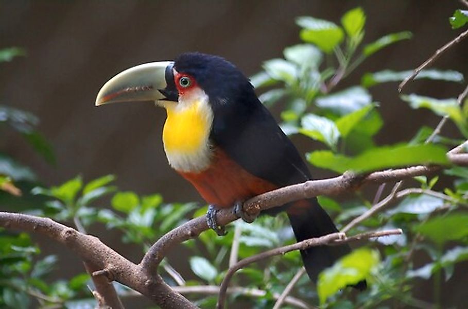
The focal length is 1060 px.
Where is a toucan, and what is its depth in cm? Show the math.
Location: (225, 141)
Edges: (140, 65), (365, 283)
Size in pixels = √((365 - 140)² + (283 - 65)²) = 313 px
Real size ≈ 38.6 cm
Distance from the camera = focal length · real size / size in pixels = 1060 · 38.6 / 313 = 130.7 cm
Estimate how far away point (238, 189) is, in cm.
128.4
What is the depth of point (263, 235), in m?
1.41
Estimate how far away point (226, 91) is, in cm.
130.6
